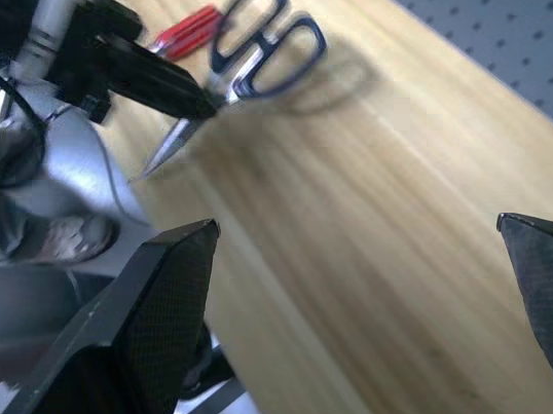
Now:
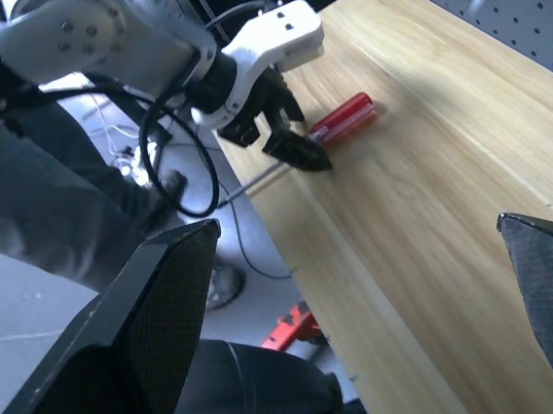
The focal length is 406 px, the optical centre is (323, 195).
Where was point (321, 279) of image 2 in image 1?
[156, 189]
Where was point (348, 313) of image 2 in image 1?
[182, 219]
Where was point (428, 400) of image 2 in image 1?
[253, 292]
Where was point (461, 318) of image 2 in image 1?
[289, 218]
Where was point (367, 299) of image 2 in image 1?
[202, 205]
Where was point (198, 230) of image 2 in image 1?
on the gripper
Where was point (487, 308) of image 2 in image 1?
[314, 207]
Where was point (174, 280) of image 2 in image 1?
on the gripper
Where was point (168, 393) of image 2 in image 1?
on the gripper
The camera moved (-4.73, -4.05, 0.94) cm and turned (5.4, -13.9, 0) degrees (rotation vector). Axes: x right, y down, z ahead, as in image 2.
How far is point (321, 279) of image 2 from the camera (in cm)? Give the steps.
In image 1: (156, 189)
Lens distortion: small
With the camera's turn undone = (156, 189) rotated by (-5.4, 13.9, 0) degrees = (262, 227)
Shift in x = 262 − 321 = -59 px
Pixels from centre = 262 − 323 = -61 px
Depth = (focal length × move right − pixels from centre × move ahead) ÷ shift = (406 × (-4.73) − (-61) × 0.94) ÷ (-59) = (-1920.38 − (-57.34)) ÷ (-59) = -1863.04 ÷ (-59) = 31.6 cm
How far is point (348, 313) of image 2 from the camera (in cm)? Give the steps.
In image 1: (182, 219)
Lens distortion: small
With the camera's turn undone = (182, 219) rotated by (-5.4, 13.9, 0) degrees = (285, 256)
Shift in x = 285 − 348 = -63 px
Pixels from centre = 285 − 323 = -38 px
Depth = (focal length × move right − pixels from centre × move ahead) ÷ shift = (406 × (-4.73) − (-38) × 0.94) ÷ (-63) = (-1920.38 − (-35.72)) ÷ (-63) = -1884.66 ÷ (-63) = 29.9 cm
